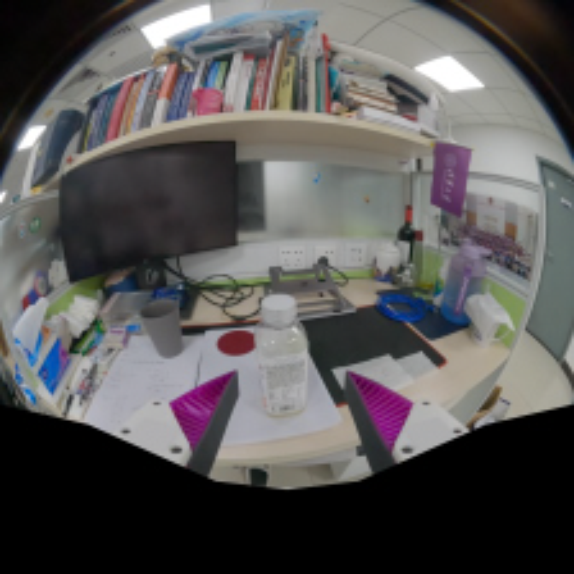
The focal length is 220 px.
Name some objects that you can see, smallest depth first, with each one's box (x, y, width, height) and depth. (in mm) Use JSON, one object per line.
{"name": "clear plastic bottle", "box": [254, 295, 54, 123], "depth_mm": 236}
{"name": "white paper sheet", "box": [197, 328, 144, 118], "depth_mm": 285}
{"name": "white paper sheet", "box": [85, 336, 120, 97], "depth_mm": 340}
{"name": "gray cup", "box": [141, 300, 41, 59], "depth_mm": 351}
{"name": "purple pennant flag", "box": [430, 144, 42, 74], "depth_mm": 392}
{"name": "black monitor", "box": [59, 141, 179, 141], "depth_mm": 446}
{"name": "red round coaster", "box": [218, 331, 36, 25], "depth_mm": 453}
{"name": "black desk mat", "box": [302, 308, 144, 97], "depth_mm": 483}
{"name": "blue cable coil", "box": [377, 292, 51, 31], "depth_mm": 573}
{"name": "dark wine bottle", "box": [397, 205, 18, 59], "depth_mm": 715}

